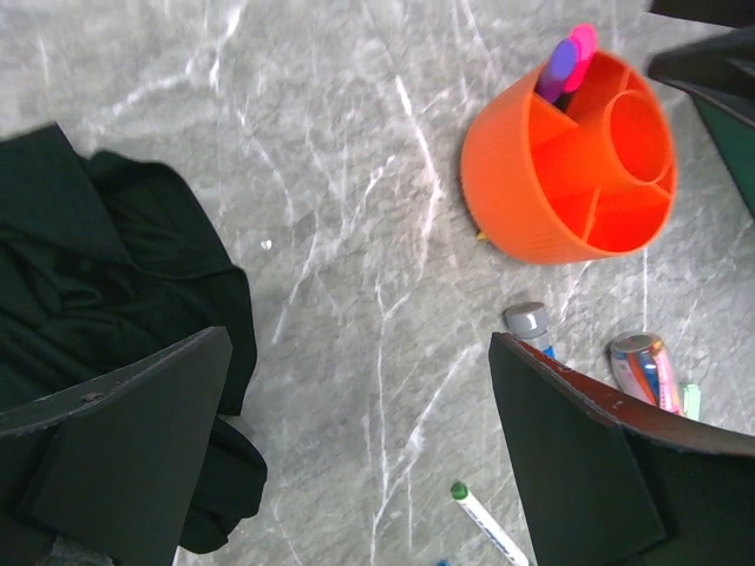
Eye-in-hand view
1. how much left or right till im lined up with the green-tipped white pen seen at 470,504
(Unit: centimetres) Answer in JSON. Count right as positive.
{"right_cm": 7.8}
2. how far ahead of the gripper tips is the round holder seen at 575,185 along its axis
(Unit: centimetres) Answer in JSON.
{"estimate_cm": 17.3}
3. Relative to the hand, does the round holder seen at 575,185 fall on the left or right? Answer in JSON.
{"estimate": "right"}
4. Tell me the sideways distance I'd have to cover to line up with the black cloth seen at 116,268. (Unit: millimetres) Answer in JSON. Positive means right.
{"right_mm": -136}
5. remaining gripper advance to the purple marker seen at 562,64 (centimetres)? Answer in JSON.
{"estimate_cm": 19.3}
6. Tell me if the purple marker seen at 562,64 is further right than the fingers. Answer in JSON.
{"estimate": true}
